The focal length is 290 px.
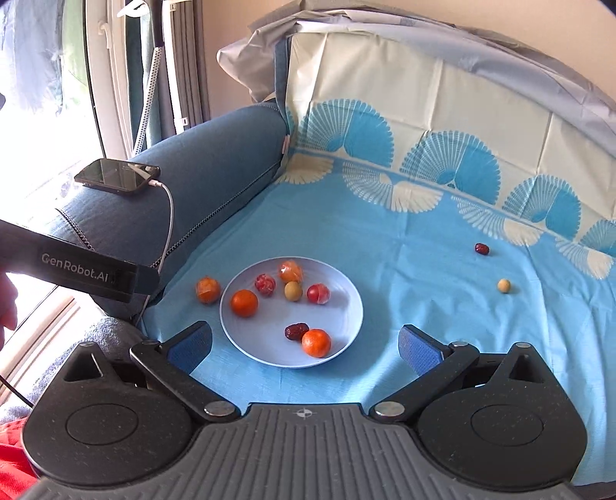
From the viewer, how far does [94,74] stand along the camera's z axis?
2.301 ft

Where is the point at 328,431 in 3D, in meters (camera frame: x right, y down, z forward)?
(0.005, 0.035, 0.051)

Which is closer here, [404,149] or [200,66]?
[404,149]

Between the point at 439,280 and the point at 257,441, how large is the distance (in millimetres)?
485

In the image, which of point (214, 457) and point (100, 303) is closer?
point (214, 457)

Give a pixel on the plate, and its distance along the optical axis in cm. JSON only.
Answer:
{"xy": [346, 307], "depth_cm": 40.8}

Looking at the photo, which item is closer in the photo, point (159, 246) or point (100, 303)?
point (100, 303)

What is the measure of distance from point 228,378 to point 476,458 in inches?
13.40

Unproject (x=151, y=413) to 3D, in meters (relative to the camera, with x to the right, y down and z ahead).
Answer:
(-0.034, 0.035, 0.051)

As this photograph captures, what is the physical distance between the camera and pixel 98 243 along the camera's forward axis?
0.31m

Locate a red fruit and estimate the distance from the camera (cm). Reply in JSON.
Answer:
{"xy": [318, 294], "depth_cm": 40.7}

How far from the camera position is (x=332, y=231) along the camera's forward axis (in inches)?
22.06

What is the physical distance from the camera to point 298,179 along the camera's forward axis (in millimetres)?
728

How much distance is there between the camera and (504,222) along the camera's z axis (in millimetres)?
601

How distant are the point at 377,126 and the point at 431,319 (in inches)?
19.59

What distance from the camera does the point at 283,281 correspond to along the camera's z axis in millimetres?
439

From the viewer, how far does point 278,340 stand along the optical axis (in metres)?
0.37

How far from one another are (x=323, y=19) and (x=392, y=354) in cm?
79.1

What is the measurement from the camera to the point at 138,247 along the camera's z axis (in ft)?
1.20
